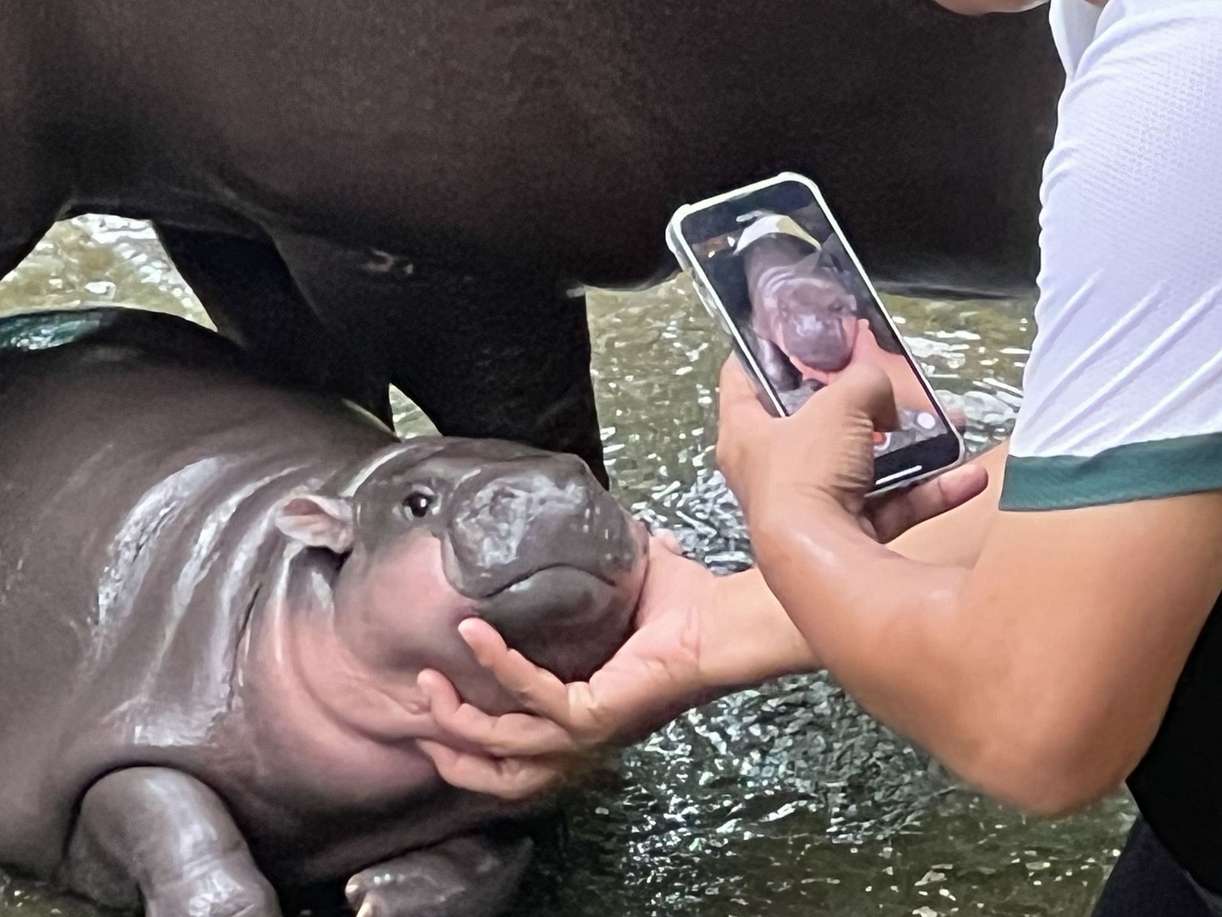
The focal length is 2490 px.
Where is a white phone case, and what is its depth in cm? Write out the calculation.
Position in the image: (742, 346)
Edge pixels: (688, 204), (942, 471)
Apparent size = sqrt((942 - 688)^2 + (471 - 204)^2) = 369 px
Real size: about 16.5 cm
Depth = focal length * real size / apparent size = 2490 * 16.5 / 369 = 111.3 cm
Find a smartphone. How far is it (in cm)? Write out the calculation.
Position in the image: (808, 314)
Edge pixels: (710, 199), (942, 471)
Apparent size = sqrt((942 - 710)^2 + (471 - 199)^2) = 358 px
Real size: about 16.0 cm
Depth = focal length * real size / apparent size = 2490 * 16.0 / 358 = 111.3 cm
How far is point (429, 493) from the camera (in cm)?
121.2
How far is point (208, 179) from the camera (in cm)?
131.6
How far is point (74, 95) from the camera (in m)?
1.300
